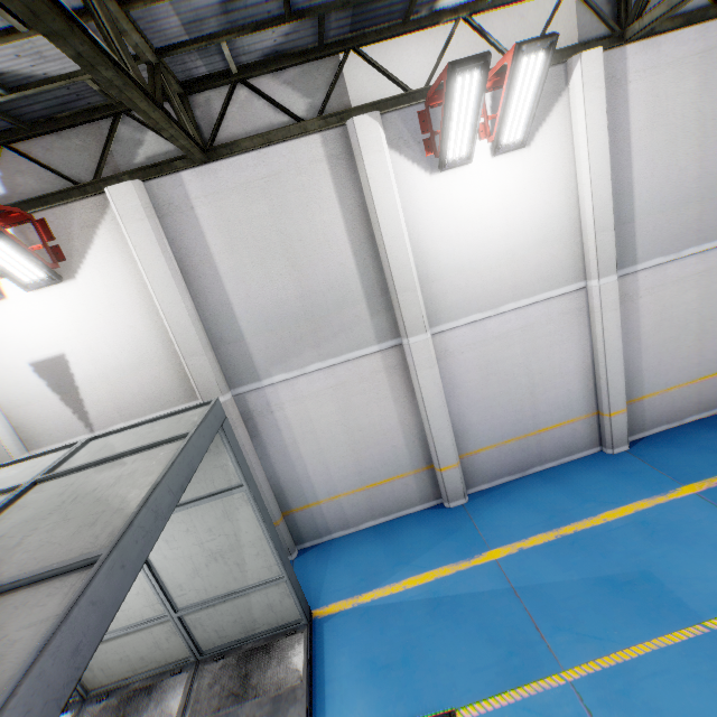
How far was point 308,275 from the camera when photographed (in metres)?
6.67

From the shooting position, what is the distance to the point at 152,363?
6.76 metres

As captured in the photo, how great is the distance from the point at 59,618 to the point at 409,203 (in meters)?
6.77

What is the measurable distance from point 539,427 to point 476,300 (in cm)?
337

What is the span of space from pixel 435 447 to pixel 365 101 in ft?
21.8

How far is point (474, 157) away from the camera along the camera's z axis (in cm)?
647

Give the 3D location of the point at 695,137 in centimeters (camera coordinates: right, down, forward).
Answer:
(643, -423, 685)

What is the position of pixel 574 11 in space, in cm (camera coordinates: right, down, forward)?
(367, -590, 610)

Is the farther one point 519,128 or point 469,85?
point 519,128

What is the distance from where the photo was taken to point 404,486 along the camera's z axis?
8141 mm

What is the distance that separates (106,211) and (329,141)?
3929mm

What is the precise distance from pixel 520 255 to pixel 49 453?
8602 millimetres

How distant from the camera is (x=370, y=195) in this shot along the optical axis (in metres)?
6.24

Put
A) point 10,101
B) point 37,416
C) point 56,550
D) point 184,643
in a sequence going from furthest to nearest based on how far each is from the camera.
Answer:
point 37,416
point 184,643
point 10,101
point 56,550

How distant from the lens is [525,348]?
299 inches

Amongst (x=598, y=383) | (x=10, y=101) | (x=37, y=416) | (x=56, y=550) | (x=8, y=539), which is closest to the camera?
(x=56, y=550)

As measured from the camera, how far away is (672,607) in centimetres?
519

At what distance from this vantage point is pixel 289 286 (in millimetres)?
6684

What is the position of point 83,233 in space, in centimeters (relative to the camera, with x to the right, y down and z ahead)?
(-465, -211, 605)

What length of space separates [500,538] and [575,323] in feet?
15.3

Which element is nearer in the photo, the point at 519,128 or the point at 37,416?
the point at 519,128

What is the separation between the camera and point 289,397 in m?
7.25

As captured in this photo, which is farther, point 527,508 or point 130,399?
point 527,508
